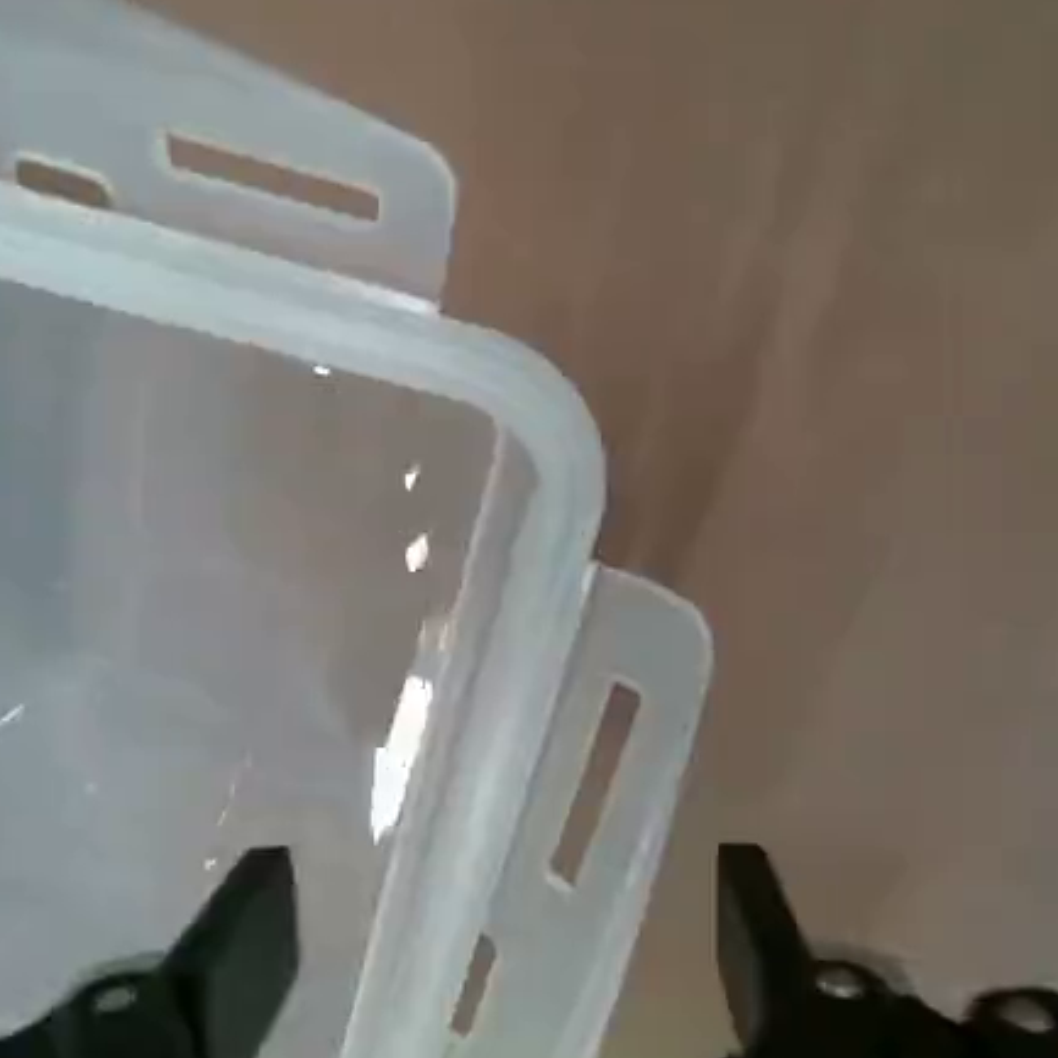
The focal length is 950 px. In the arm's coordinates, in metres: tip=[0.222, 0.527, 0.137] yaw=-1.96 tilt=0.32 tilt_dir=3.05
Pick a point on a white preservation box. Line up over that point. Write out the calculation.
White preservation box: at (184, 543)
Spot straight below the gripper: (508, 798)
Error right in the image ≈ -0.085 m
Error up in the image ≈ 0.005 m
Image right, in the arm's axes = (cos(yaw), sin(yaw)) = (cos(-1.96), sin(-1.96)) = (-0.379, -0.925)
Image up, in the arm's axes = (-sin(yaw), cos(yaw)) = (0.925, -0.379)
Move = error right × image right + error up × image up = -0.085 × (-0.379, -0.925) + 0.005 × (0.925, -0.379) = (0.037, 0.077) m
New position = tip + move = (0.222, 0.527) + (0.037, 0.077) = (0.259, 0.604) m
Length of the move = √(0.037² + 0.077²) = 0.085 m
Lined up before moving (within 0.02 m)? 0.085 ≥ 0.02, so no
